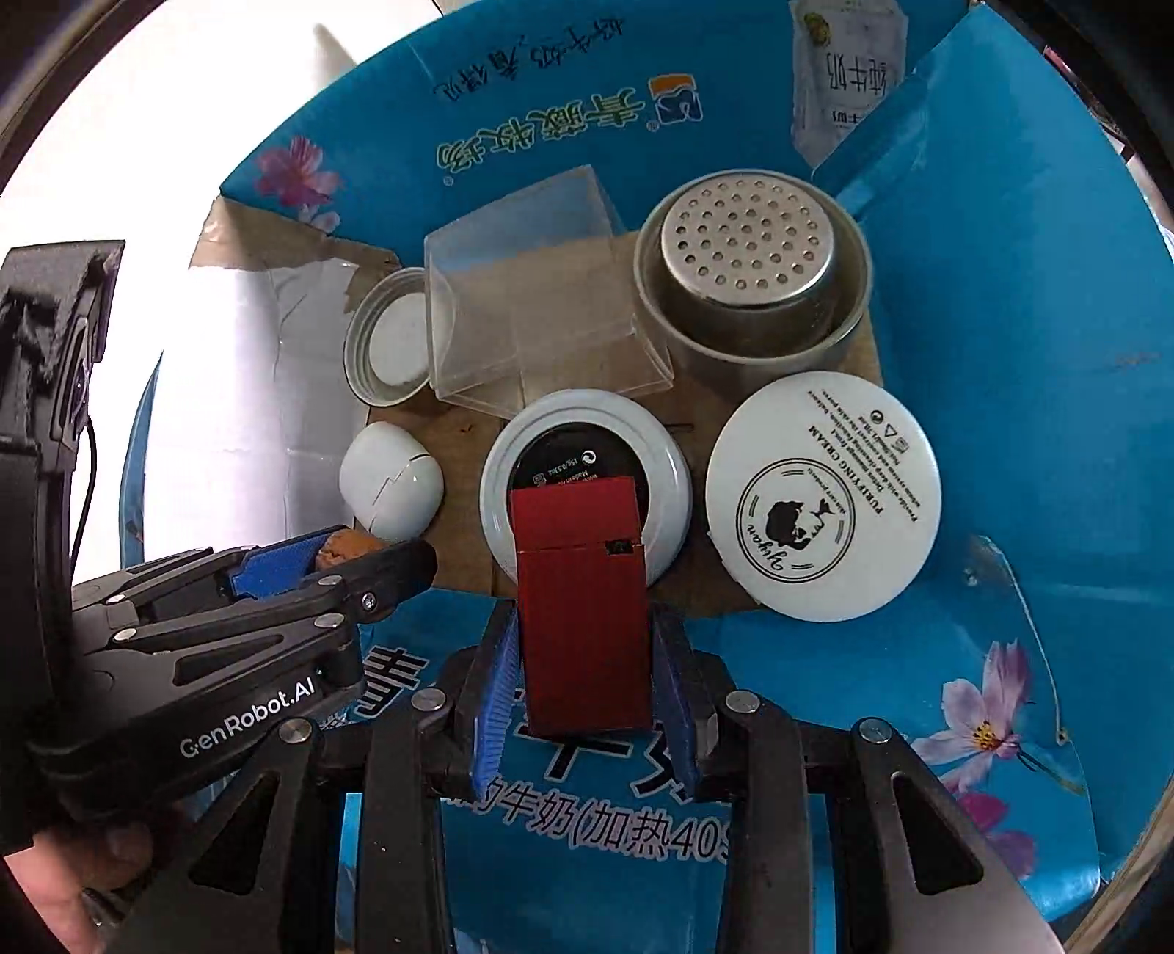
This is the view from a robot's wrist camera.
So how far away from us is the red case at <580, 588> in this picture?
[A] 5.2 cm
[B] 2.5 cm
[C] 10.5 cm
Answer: [C] 10.5 cm
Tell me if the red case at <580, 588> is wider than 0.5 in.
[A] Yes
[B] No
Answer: [A] Yes
